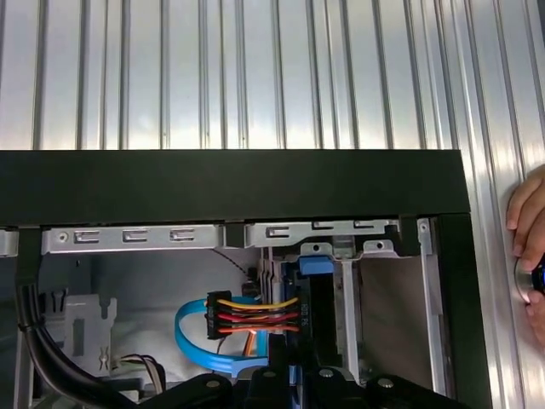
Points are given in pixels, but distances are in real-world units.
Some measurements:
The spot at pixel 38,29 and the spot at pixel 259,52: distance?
roughly 226 millimeters
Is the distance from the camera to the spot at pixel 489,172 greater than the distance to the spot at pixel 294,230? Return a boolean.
True
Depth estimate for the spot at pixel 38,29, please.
340 millimeters or so.
